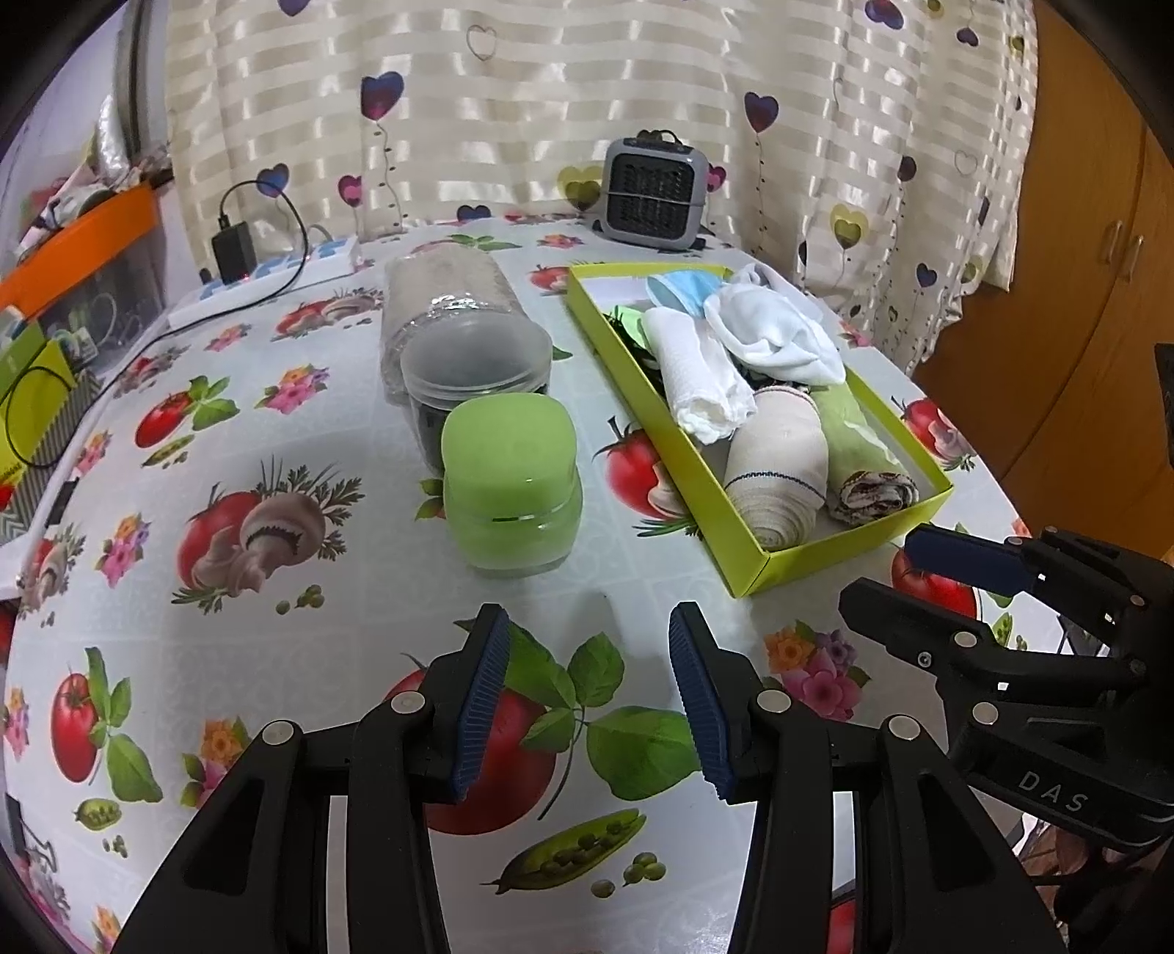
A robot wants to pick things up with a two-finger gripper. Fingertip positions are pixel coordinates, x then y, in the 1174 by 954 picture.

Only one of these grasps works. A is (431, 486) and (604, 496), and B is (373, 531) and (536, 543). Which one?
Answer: A

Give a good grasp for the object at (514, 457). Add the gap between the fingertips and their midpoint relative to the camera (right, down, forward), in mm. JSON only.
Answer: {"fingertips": [[422, 500], [605, 485]], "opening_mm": 73, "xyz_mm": [-28, -2, 174]}

